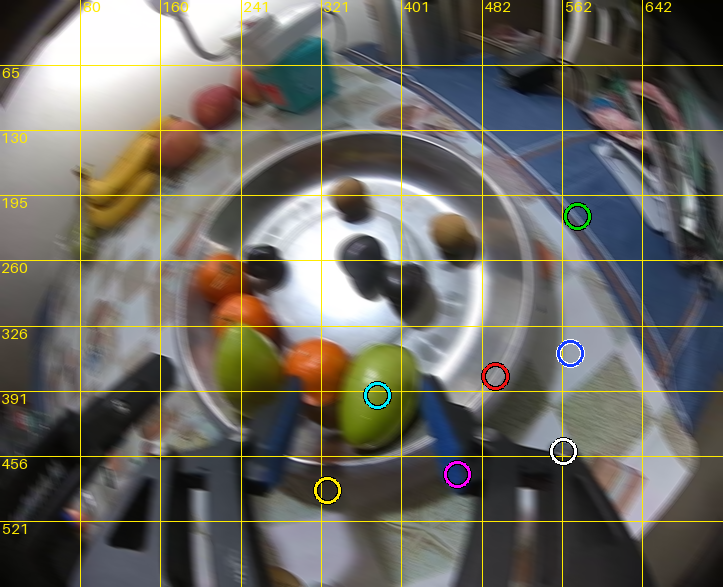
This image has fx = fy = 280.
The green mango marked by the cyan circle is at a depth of 11.9 centimetres.
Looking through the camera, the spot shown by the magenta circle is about 6.4 centimetres away.
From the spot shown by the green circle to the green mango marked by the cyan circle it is 20.2 centimetres.
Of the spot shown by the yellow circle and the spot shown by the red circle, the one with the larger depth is the spot shown by the yellow circle.
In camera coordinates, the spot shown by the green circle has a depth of 15.9 centimetres.
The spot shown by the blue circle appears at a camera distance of 13.4 centimetres.
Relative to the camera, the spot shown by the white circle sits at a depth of 6.2 centimetres.
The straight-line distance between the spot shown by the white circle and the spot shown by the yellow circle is 13.2 centimetres.
